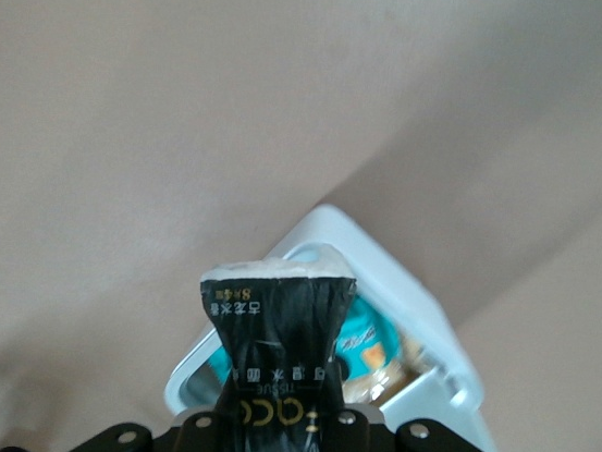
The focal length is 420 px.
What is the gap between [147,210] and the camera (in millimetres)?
358

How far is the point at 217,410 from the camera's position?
126mm

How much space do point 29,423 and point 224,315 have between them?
0.455m

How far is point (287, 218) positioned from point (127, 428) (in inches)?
9.67

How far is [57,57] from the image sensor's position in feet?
1.079

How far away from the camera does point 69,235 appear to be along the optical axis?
0.373m

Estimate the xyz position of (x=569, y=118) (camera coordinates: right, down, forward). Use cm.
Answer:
(19.8, -8.0, 30.4)

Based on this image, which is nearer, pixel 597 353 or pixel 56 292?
pixel 597 353

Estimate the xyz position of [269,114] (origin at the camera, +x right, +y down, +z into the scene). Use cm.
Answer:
(-2.4, -8.5, 32.5)

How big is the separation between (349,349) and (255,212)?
0.147m

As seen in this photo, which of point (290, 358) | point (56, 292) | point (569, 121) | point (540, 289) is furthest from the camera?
point (56, 292)

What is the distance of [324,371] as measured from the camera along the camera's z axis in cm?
12.4

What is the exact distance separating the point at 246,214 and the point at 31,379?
290 mm

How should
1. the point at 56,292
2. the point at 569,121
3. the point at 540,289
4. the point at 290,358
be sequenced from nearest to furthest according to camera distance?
1. the point at 290,358
2. the point at 569,121
3. the point at 540,289
4. the point at 56,292

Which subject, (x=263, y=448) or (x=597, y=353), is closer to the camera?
(x=263, y=448)

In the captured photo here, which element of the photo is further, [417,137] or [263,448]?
[417,137]

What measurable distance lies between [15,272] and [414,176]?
14.34 inches

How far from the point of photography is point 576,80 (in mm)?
296

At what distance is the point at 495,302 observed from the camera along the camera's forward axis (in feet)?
1.152

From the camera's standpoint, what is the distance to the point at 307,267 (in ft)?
0.400

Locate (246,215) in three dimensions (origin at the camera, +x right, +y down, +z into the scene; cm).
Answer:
(-4.5, -0.9, 35.0)

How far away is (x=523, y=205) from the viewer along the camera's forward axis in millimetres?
325

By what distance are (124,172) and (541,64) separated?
330 millimetres
